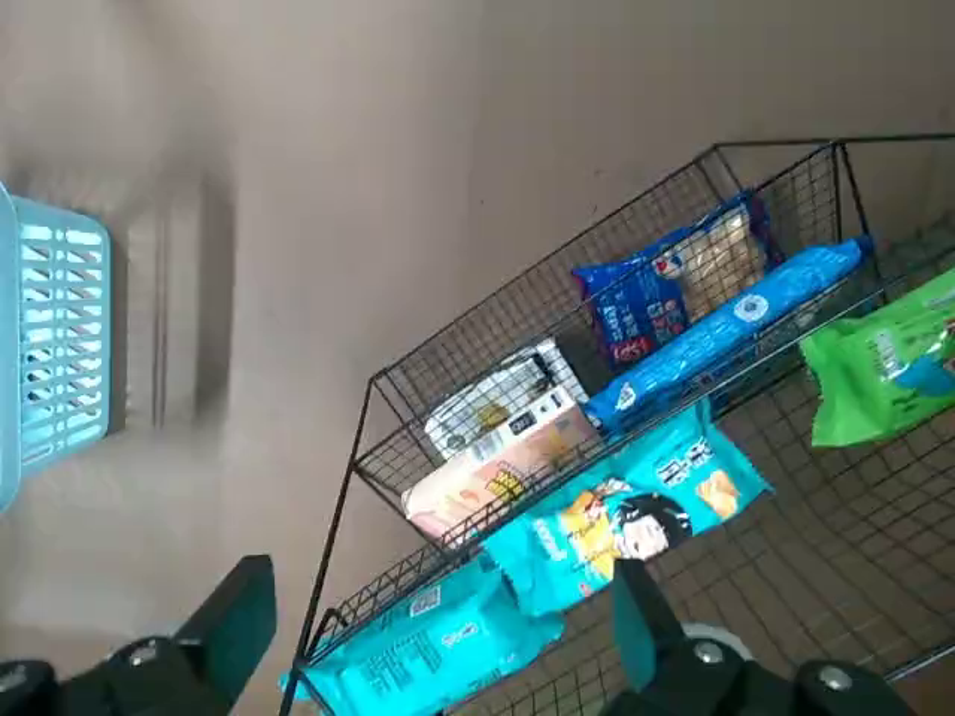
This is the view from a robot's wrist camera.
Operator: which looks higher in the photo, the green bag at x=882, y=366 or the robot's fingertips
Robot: In the photo, the green bag at x=882, y=366 appears higher than the robot's fingertips.
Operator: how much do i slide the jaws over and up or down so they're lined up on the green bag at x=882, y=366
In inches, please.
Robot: Move the gripper 6.6 inches to the right and 1.7 inches up.
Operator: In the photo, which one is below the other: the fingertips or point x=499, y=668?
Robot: Point x=499, y=668 appears below the fingertips in the photo.
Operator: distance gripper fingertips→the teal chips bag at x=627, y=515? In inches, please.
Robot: It's 4.5 inches.
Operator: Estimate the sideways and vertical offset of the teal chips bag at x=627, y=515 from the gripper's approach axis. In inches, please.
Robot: The in-plane displacement from the gripper axis to the teal chips bag at x=627, y=515 amounts to 2.8 inches to the right and 0.8 inches down.
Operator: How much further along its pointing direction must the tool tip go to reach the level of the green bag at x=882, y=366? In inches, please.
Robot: The green bag at x=882, y=366: 3.0 inches.
